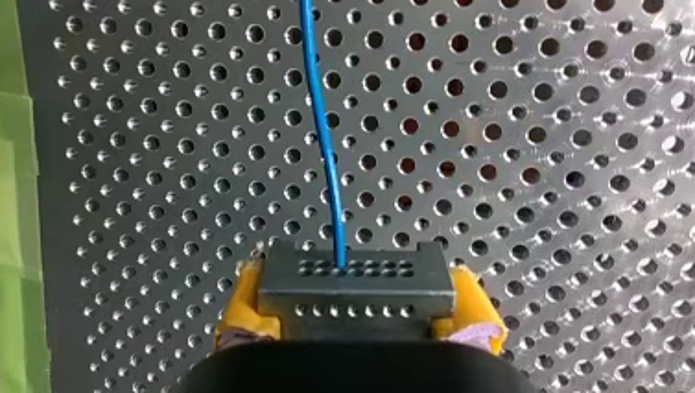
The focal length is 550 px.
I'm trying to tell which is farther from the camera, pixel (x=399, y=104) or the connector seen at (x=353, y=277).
pixel (x=399, y=104)
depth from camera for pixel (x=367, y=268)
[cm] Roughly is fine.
About 11 cm from the camera.
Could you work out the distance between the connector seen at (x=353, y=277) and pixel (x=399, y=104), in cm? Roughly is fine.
roughly 18 cm
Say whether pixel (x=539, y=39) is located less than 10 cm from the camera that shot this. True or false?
False.
